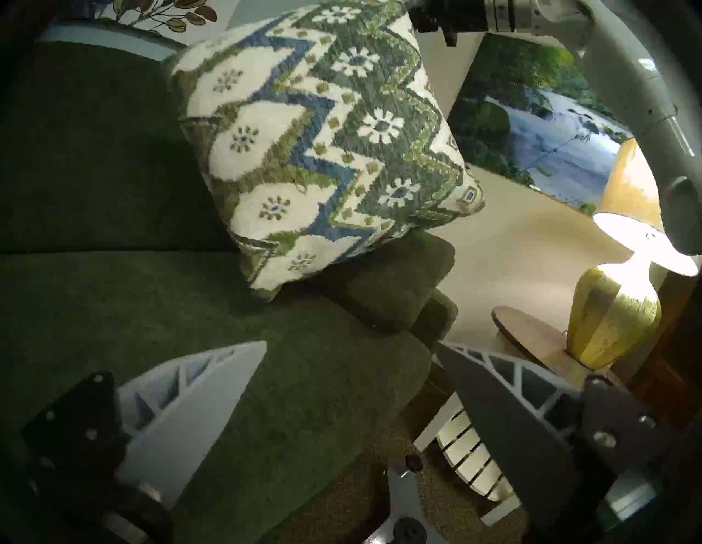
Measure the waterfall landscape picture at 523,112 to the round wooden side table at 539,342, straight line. Best guess: 120 centimeters.
